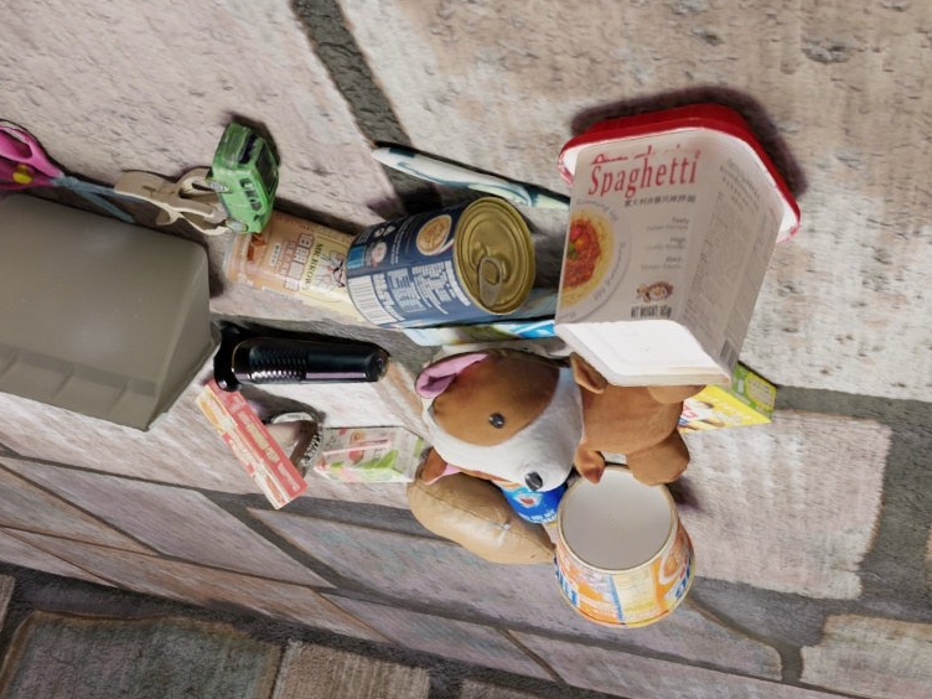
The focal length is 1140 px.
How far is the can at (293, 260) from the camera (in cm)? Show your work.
Endpoints: (225, 272), (363, 318)
Real span ≈ 10.5 cm
Span in pixels = √((363 - 225)² + (318 - 272)²) = 145 px
Distance = focal length · real span / span in pixels = 1140 · 10.5 / 145 = 82.6 cm
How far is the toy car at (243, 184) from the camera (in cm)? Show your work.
Endpoints: (241, 123), (241, 232)
Real span ≈ 7.2 cm
Span in pixels = 232 - 123 = 109 px
Distance = focal length · real span / span in pixels = 1140 · 7.2 / 109 = 75.3 cm
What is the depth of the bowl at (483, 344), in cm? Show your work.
Endpoints: (422, 372), (552, 356)
Real span ≈ 10.3 cm
Span in pixels = √((552 - 422)² + (372 - 356)²) = 131 px
Distance = focal length · real span / span in pixels = 1140 · 10.3 / 131 = 89.6 cm
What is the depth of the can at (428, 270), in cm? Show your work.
Endpoints: (347, 292), (533, 246)
Real span ≈ 12.8 cm
Span in pixels = √((533 - 347)² + (292 - 246)²) = 192 px
Distance = focal length · real span / span in pixels = 1140 · 12.8 / 192 = 76.0 cm
